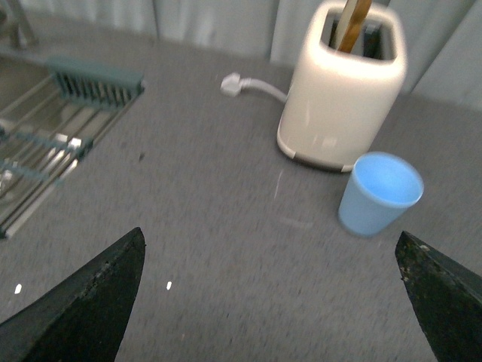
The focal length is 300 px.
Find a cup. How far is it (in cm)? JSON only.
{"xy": [384, 186], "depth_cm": 38.4}
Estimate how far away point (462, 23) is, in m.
0.503
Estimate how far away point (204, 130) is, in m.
0.495
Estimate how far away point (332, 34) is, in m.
0.413
